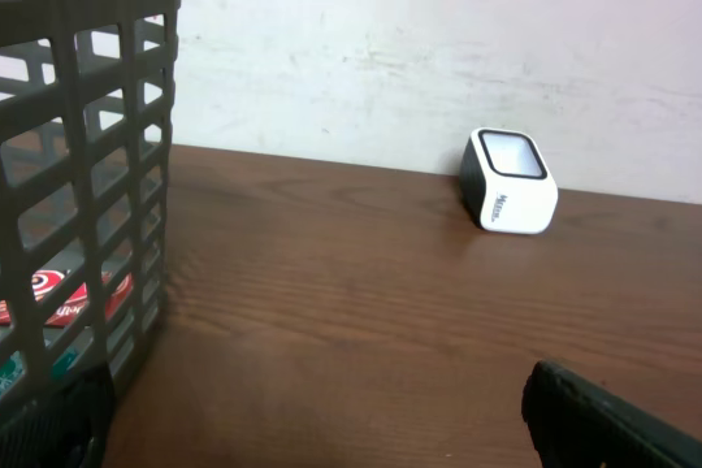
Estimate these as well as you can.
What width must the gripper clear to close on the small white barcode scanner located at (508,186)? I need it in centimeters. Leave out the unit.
11.7
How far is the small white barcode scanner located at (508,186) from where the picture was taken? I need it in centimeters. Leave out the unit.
47.0
